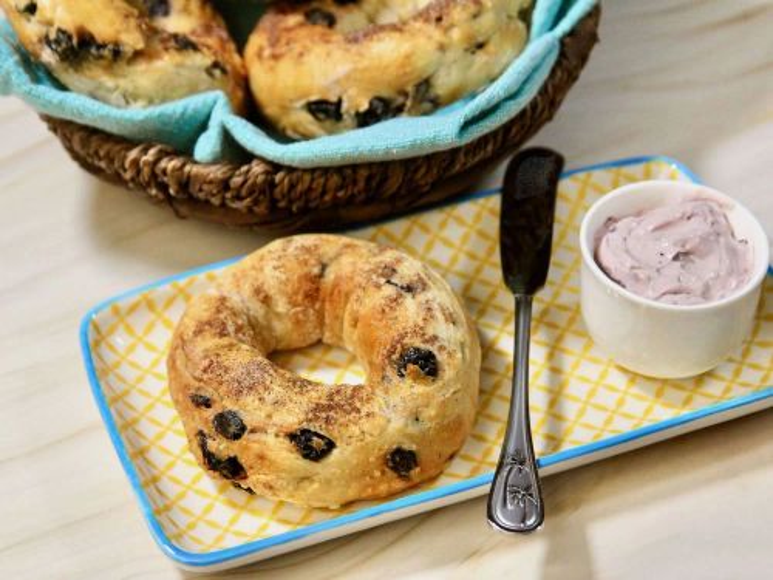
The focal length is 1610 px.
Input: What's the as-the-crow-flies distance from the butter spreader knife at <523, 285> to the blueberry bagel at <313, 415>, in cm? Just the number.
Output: 10
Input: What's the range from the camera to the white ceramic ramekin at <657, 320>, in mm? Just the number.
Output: 535
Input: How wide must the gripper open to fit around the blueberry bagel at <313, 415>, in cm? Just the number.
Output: 10
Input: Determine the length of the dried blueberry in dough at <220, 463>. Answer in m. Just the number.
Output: 0.02
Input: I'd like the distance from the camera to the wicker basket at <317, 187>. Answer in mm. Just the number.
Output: 586
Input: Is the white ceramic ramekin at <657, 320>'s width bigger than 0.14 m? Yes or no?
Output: No.
